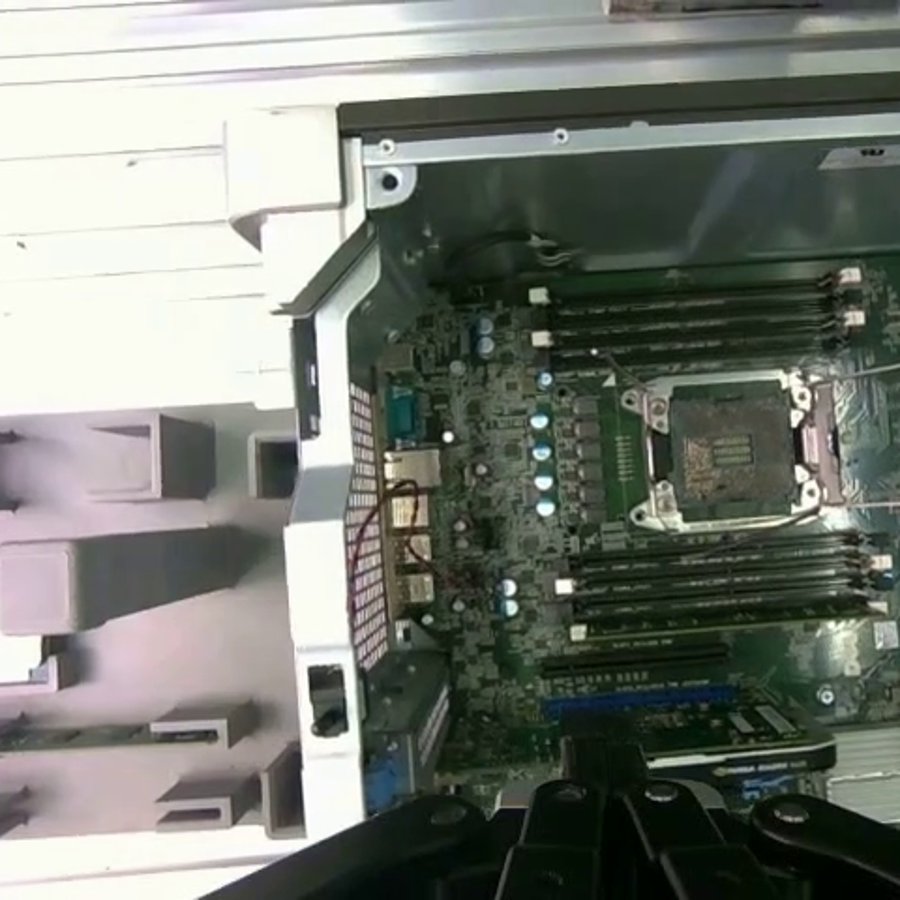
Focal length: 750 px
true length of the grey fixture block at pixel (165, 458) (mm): 55
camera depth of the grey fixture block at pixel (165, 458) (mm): 333
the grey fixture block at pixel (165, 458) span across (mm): 38
